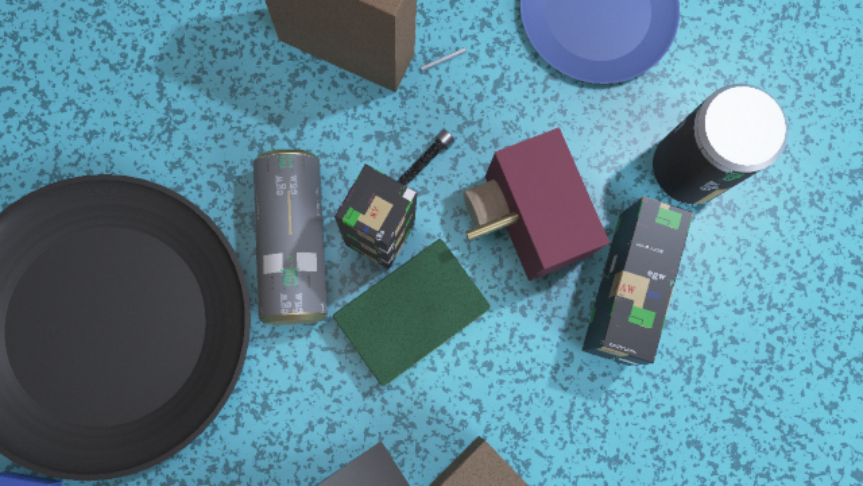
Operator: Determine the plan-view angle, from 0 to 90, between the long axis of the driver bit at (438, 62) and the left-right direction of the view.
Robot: 26 degrees
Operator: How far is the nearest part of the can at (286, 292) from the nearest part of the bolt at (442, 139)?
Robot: 0.060m
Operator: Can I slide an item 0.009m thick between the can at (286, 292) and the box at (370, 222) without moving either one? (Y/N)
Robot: Y
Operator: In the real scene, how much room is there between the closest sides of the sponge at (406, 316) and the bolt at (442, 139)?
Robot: 0.052m
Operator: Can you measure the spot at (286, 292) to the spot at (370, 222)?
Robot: 0.107m
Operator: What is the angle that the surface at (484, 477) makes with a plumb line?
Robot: 90 degrees
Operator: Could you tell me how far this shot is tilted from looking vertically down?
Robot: 9 degrees
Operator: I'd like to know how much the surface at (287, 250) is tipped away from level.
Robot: 3 degrees
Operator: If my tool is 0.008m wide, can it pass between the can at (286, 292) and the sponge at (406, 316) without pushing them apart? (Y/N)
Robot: N
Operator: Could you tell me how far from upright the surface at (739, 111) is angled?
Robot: 90 degrees
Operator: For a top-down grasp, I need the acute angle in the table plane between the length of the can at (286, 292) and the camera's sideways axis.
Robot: 86 degrees
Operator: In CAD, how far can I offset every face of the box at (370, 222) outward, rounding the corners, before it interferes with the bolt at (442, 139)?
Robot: 0.018m
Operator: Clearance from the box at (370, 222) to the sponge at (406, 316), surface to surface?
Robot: 0.006m
